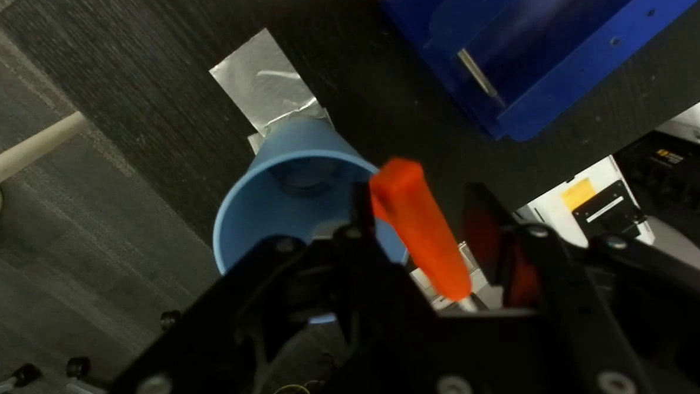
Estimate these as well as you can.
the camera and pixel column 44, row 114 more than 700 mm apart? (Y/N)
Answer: Y
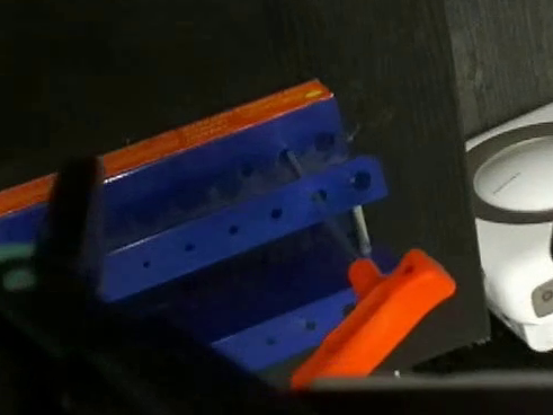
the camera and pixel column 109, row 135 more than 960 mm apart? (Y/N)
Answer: N
